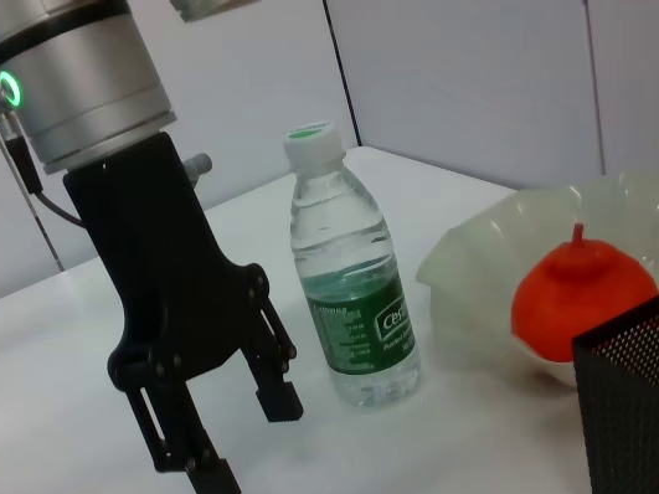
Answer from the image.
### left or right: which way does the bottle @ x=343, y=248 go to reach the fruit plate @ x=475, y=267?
right

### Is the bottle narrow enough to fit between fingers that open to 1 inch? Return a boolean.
false

